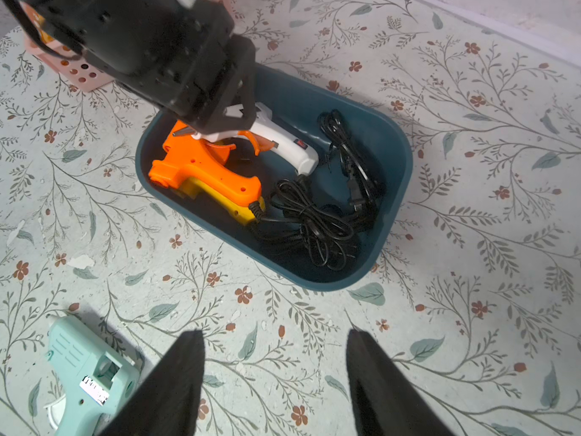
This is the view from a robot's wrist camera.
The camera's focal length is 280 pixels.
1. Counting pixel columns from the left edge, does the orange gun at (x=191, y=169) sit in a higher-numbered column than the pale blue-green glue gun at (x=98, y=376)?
Yes
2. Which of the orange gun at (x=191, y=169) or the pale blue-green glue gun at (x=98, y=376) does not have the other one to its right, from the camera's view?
The orange gun
